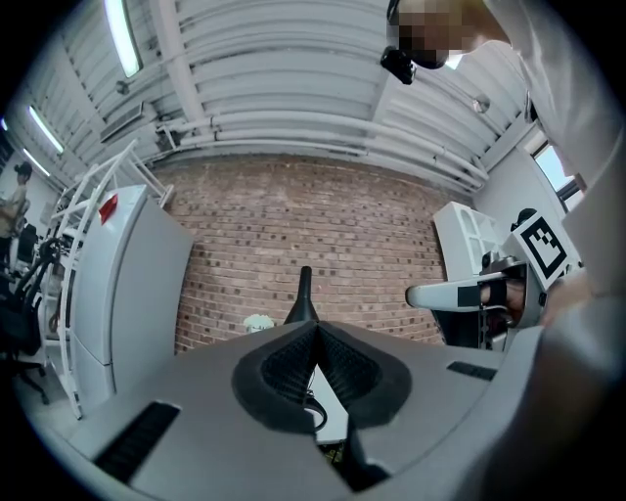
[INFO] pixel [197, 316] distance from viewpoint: 79.4 centimetres
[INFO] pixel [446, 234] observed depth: 105.1 centimetres
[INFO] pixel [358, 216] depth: 119.0 centimetres
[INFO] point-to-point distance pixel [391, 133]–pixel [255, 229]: 149.1 centimetres
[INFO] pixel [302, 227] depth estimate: 110.3 centimetres
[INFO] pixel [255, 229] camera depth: 105.7 centimetres
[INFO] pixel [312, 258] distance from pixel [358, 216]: 53.6 centimetres
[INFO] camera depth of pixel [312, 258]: 102.8 centimetres
